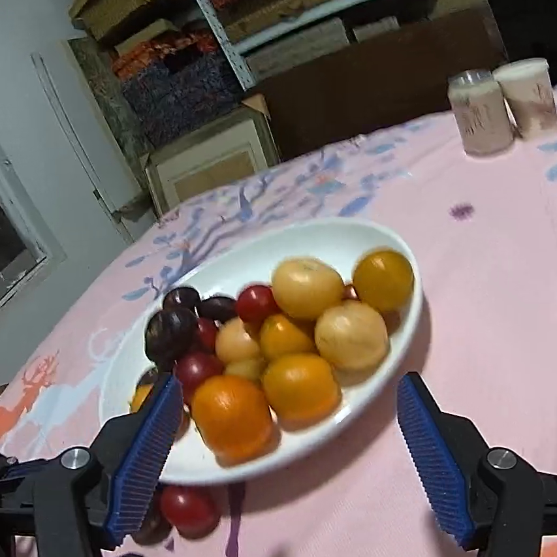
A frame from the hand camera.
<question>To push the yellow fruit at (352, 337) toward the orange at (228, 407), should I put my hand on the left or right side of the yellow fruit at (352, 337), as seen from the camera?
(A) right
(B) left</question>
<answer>A</answer>
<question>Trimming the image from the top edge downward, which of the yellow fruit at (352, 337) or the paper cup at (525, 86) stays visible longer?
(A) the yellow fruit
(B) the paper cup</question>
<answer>A</answer>
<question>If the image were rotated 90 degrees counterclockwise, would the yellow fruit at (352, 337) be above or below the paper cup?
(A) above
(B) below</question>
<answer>B</answer>
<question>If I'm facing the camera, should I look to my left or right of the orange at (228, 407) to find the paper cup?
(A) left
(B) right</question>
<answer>A</answer>
